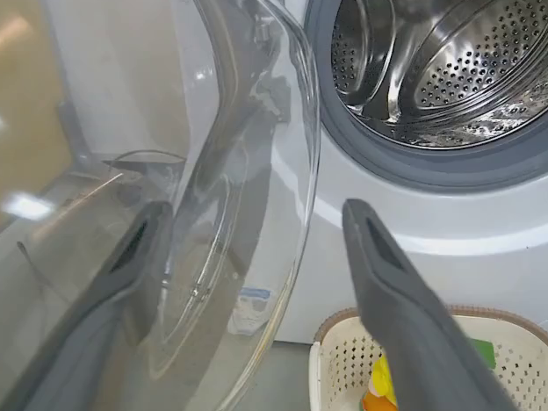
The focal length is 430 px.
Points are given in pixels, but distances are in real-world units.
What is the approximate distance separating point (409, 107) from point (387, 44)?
0.135 m

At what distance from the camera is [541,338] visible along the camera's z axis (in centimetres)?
53.6

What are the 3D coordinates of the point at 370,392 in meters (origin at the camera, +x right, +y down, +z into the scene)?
(0.126, 0.247, 0.578)

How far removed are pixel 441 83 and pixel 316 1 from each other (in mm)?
483

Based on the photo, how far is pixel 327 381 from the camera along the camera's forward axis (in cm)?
57.6

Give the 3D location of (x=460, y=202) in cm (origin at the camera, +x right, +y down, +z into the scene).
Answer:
(22.3, -0.4, 51.8)

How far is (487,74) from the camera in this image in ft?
2.509

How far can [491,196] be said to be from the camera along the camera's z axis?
507 millimetres

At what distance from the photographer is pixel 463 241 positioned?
0.542 meters

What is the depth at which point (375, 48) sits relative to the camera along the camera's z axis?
789mm

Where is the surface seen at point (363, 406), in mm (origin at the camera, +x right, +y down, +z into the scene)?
(118, 268, 585)

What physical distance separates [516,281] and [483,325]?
73mm

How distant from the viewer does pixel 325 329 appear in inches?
21.90

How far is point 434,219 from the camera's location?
1.759 ft

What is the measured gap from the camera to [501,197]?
1.659ft

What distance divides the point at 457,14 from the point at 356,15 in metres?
0.172
